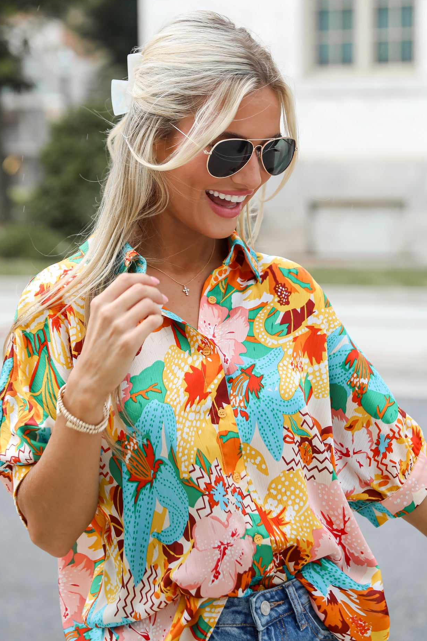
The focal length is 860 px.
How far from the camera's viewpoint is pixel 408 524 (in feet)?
15.9

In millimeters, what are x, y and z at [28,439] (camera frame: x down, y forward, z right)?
(193, 1404, -301)

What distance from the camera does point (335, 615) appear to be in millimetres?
1533

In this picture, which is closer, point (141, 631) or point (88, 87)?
point (141, 631)

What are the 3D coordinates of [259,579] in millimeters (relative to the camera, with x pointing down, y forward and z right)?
(444, 1475, 80)

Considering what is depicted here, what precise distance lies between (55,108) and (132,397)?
56865 millimetres

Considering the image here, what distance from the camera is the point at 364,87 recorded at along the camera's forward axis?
15.2 m

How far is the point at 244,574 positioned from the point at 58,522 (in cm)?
33

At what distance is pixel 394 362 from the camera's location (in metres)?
8.12

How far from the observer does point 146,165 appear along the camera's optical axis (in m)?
1.50

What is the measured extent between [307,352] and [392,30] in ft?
49.7

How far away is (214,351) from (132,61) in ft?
1.99

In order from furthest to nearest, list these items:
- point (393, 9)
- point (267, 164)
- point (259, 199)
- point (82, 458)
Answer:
point (393, 9) > point (259, 199) > point (267, 164) > point (82, 458)

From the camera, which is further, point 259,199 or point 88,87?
point 88,87

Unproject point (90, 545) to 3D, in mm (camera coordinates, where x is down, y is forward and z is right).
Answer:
(416, 1591, -227)

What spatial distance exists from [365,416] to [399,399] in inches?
236

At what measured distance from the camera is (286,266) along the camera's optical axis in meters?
1.67

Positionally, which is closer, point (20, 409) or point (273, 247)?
point (20, 409)

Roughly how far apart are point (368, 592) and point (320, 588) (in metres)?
0.12

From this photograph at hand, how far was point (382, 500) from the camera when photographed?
1631 millimetres

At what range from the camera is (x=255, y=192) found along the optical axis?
64.5 inches

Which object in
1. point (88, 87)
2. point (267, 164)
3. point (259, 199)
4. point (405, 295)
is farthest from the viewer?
point (88, 87)

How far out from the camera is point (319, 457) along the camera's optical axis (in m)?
1.56
